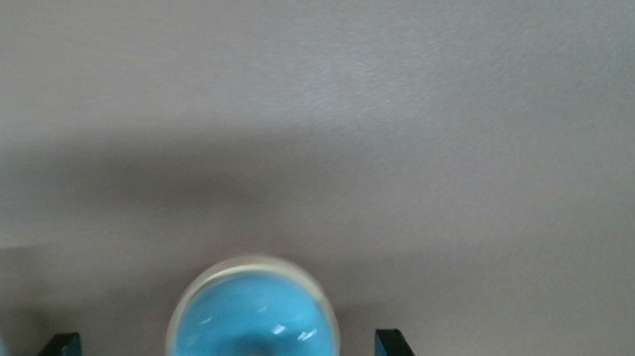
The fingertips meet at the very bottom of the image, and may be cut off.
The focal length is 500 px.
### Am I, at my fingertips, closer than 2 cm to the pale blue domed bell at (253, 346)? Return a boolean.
True

